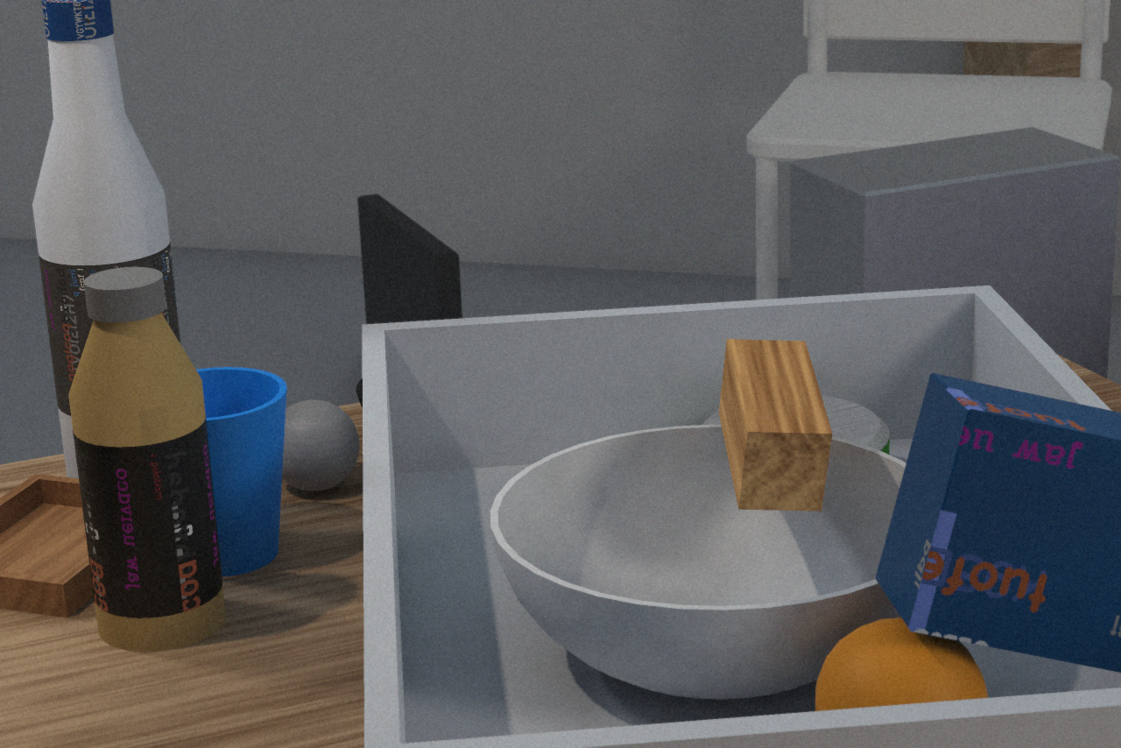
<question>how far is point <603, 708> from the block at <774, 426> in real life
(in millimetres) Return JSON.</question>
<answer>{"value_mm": 125}</answer>
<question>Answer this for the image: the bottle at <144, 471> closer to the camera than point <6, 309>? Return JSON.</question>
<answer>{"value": true}</answer>
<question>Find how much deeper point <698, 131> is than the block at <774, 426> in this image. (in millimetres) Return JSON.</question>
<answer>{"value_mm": 2735}</answer>
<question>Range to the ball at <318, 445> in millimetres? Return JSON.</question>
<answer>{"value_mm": 944}</answer>
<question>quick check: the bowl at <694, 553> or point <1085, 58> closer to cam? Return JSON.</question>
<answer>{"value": "bowl at <694, 553>"}</answer>
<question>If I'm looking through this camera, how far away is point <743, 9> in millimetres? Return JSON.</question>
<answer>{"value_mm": 3426}</answer>
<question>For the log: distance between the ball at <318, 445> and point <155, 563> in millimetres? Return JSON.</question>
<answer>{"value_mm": 151}</answer>
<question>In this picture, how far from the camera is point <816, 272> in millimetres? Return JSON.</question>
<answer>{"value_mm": 2344}</answer>
